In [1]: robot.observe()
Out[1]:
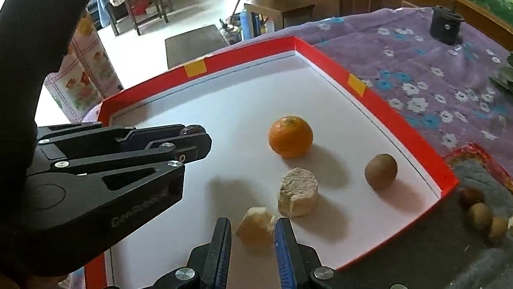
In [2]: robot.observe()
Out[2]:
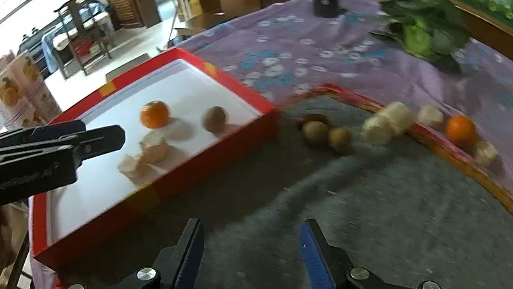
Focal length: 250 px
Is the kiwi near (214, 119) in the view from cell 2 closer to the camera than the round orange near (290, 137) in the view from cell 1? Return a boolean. false
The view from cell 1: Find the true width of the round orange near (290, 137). 0.034 m
